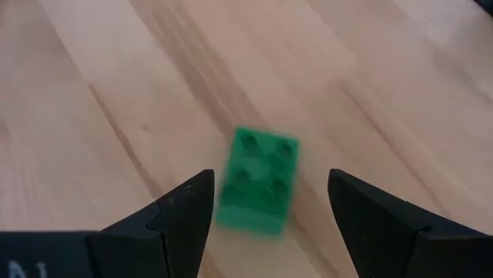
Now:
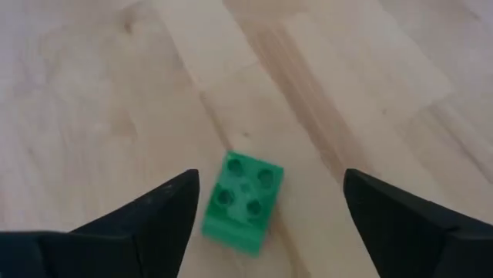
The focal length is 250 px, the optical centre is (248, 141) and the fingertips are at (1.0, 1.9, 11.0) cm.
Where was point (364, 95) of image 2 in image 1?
[269, 71]
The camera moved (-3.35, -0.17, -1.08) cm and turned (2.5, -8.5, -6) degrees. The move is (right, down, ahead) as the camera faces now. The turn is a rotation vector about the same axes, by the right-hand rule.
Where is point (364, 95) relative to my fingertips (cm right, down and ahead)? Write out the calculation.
In image 1: (269, 71)
Lens distortion: small
Without the rotation = (269, 71) rotated by (-2.5, 8.5, 6) degrees = (313, 86)
Parallax in x = 313 - 364 = -51 px
Pixels from centre = 313 - 248 = 65 px
Depth = (focal length · move right - pixels from centre · move ahead) / parallax = (250 · (-3.35) - 65 · (-1.08)) / (-51) = (-837.5 - (-70.2)) / (-51) = -767.3 / (-51) = 15.0 cm
Right of the camera = (x - centre x) · depth / focal length = (364 - 248) · 15.0 / 250 = 7.0 cm
Down from the camera = (y - centre y) · depth / focal length = (95 - 141) · 15.0 / 250 = -2.8 cm
From the fingertips = (right, down, depth) - fingertips = (7.0, -2.8, 15.0) - (1.0, 1.9, 11.0) = (6.0, -4.7, 4.0) cm
If I closed now, would that point be between the fingertips? no
